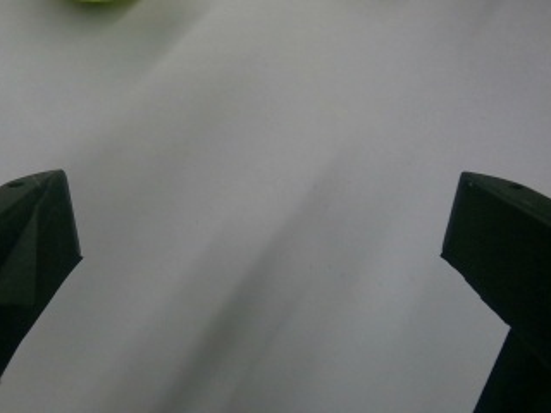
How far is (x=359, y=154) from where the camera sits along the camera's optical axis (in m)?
0.169

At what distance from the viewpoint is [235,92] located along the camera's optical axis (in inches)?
6.51

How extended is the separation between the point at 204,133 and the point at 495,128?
139 mm

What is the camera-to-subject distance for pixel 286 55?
176mm

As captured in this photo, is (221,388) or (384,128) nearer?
(221,388)

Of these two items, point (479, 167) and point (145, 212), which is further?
point (479, 167)

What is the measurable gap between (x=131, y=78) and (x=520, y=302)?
0.155 metres

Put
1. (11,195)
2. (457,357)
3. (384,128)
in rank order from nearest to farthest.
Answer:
(11,195)
(457,357)
(384,128)

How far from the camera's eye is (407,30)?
193 millimetres

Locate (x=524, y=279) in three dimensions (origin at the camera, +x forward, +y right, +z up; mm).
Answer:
(73, 46, -14)

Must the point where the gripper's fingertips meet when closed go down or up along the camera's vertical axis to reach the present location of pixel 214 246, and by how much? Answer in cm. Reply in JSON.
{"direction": "down", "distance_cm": 2.0}

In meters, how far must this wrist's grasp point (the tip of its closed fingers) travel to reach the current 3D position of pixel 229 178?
0.049

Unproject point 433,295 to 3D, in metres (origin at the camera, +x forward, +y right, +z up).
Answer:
(0.159, 0.064, -0.036)

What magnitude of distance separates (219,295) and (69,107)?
99 mm

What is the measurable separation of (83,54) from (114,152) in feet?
0.159

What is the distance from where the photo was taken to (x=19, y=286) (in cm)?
6.3

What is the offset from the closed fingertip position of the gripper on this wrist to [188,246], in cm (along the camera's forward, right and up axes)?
(3.6, -3.0, -2.0)

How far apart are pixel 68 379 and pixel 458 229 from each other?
0.429 feet

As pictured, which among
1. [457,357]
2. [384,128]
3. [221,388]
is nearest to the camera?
[221,388]

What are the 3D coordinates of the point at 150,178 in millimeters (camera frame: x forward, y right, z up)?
(148, -51, 11)

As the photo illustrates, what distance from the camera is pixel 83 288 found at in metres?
0.132

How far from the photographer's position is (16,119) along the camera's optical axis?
0.143 metres

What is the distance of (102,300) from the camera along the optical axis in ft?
0.434

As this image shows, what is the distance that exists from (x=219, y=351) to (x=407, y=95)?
0.468ft

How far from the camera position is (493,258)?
0.079 m

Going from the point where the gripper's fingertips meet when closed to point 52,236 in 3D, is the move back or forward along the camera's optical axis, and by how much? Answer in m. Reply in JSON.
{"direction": "back", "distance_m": 0.035}

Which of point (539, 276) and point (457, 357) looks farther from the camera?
point (457, 357)
